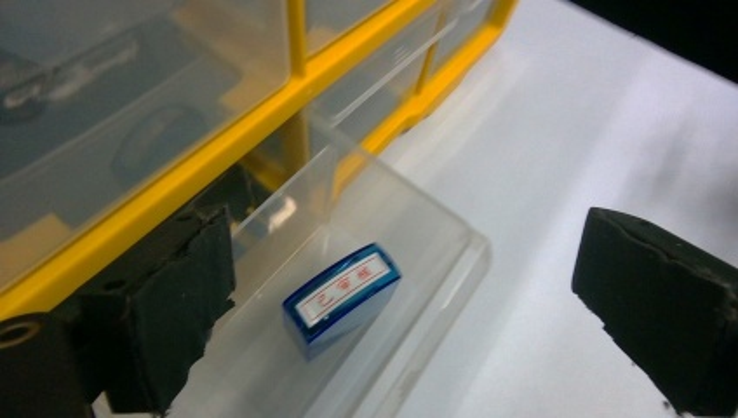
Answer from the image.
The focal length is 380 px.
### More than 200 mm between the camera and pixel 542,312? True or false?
True.

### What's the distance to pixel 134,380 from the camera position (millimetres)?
60

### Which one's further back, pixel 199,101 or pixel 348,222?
pixel 348,222

